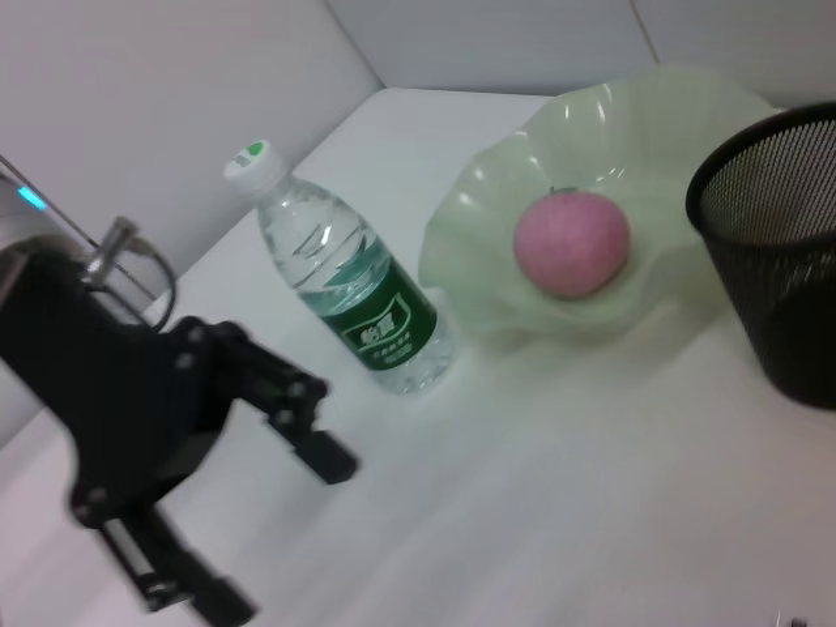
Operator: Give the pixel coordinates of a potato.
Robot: can't see any potato
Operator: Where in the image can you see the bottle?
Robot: (342, 282)
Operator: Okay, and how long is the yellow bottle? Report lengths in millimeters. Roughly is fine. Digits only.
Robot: no yellow bottle in view
